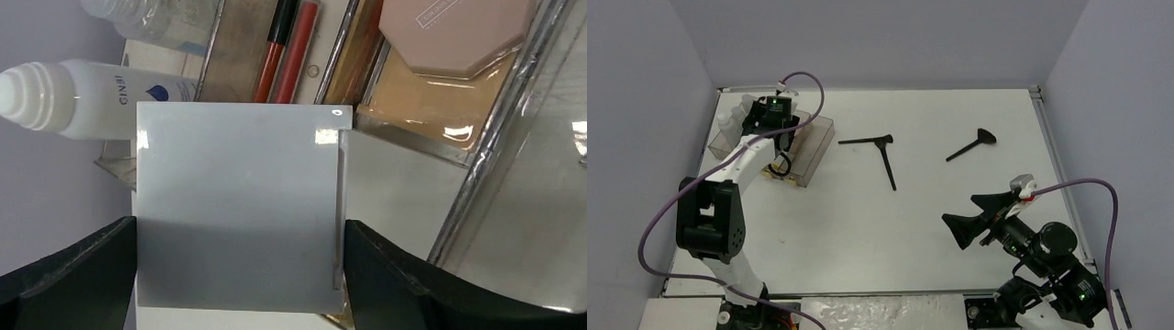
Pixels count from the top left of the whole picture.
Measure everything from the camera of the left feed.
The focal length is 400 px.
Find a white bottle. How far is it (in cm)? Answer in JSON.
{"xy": [89, 98], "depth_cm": 20.3}
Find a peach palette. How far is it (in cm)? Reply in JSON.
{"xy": [424, 118], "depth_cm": 21.8}
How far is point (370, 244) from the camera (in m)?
0.114
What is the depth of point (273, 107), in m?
0.131
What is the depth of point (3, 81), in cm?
18.3
